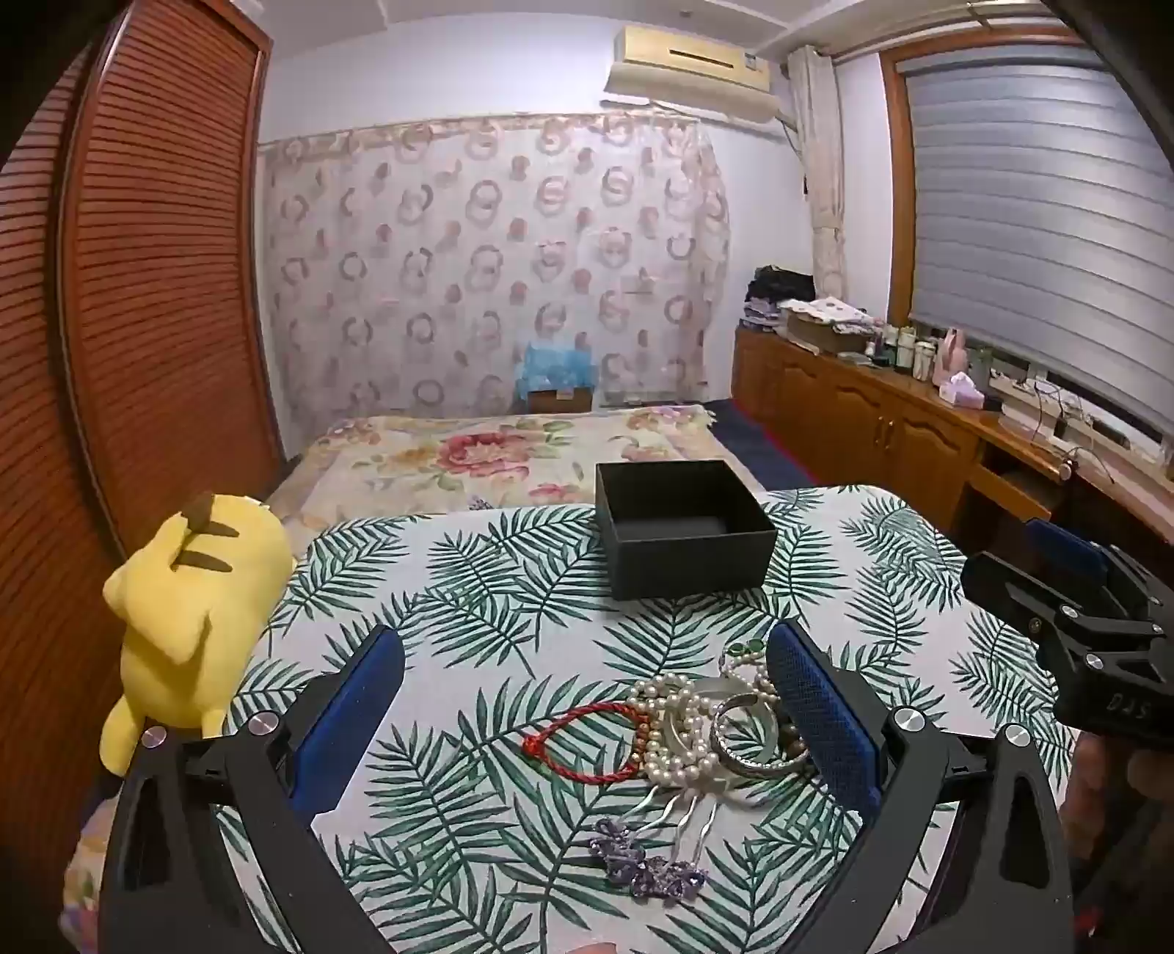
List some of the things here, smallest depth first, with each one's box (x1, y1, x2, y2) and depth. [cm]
- purple flower hairpin: [588, 787, 719, 902]; 16.1 cm
- silver bangle: [710, 691, 809, 779]; 19.4 cm
- red cord bracelet: [522, 702, 650, 784]; 22.6 cm
- white pearl necklace: [627, 674, 718, 787]; 25.0 cm
- black open box: [596, 460, 776, 600]; 42.8 cm
- tissue box: [938, 372, 985, 409]; 107.9 cm
- wooden cabinet: [883, 402, 977, 532]; 116.4 cm
- wooden cabinet: [821, 374, 887, 484]; 152.1 cm
- patterned curtain: [263, 113, 729, 437]; 180.2 cm
- blue plastic bag: [517, 344, 597, 400]; 212.0 cm

